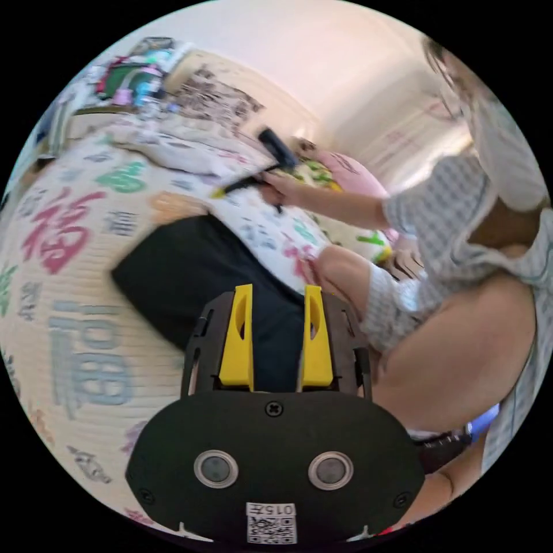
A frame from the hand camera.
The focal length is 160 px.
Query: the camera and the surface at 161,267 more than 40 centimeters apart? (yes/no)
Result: No.
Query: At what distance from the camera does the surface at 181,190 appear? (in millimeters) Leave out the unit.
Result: 334
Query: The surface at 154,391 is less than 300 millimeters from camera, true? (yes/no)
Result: Yes.
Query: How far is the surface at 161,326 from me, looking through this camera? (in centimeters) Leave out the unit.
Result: 17.8
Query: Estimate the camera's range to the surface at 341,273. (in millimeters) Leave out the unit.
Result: 430
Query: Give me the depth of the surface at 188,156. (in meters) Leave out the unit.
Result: 0.359
